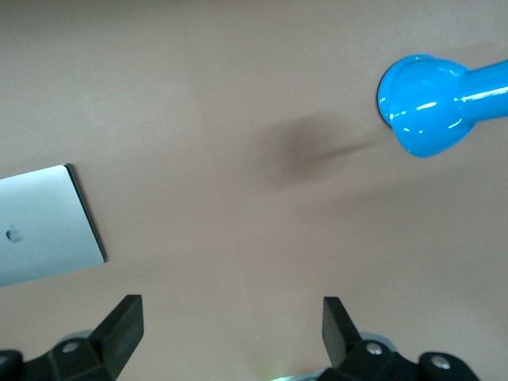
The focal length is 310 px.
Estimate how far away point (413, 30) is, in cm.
55.0
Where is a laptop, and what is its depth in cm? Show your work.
Position in the image: (48, 238)
Endpoints: (28, 172), (53, 275)
Apparent span = √((53 − 28)² + (275 − 172)²) = 106 px
True span ≈ 21.3 cm
Depth = focal length × true span ÷ apparent span = 310 × 21.3 ÷ 106 = 62.3 cm
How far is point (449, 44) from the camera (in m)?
0.557
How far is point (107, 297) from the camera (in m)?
0.649
